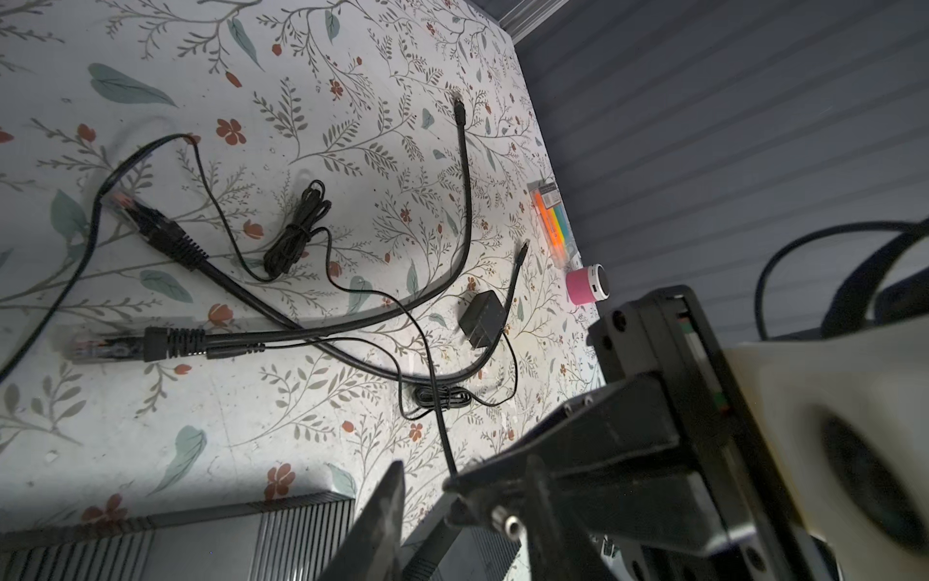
I'd like to know the width of the small black adapter. Report lengths in m. Digits only. 0.041
Please report the distance between the lens and the small black adapter. Report lengths in m. Digits only. 0.330
